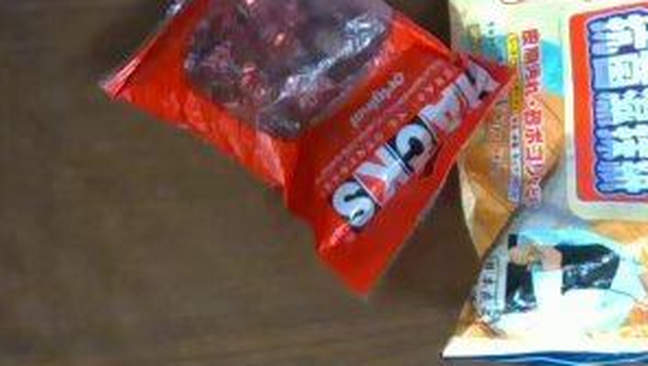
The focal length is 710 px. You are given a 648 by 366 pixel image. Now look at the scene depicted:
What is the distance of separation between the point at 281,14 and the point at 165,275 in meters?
0.13

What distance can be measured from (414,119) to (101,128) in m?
0.16

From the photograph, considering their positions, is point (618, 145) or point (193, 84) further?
point (193, 84)

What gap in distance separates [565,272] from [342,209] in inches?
3.74

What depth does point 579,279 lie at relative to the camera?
10.49 inches

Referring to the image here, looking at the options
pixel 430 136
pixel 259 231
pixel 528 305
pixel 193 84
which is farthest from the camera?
pixel 259 231

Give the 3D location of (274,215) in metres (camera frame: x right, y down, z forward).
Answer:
(-0.022, 0.016, 0.343)

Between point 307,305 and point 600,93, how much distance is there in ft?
0.53

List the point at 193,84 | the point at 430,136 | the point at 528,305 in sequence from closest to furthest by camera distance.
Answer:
the point at 528,305 < the point at 430,136 < the point at 193,84

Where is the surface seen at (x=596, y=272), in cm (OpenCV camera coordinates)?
(10.7, 3.5, 26.6)

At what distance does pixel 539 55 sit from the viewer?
298 millimetres

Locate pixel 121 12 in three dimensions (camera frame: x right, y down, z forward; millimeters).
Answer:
(-94, -80, 366)

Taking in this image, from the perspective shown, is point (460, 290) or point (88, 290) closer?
point (460, 290)

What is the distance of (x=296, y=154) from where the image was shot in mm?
321

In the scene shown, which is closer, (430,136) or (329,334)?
(430,136)

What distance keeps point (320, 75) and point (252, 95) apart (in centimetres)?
3.0

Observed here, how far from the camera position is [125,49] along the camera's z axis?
364 millimetres

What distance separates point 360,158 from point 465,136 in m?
0.04

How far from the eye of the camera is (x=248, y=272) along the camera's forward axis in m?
0.34

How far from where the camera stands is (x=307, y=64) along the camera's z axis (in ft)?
1.02

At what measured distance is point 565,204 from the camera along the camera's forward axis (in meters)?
0.27

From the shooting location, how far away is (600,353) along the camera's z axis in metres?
0.28

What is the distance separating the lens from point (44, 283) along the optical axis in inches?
14.21
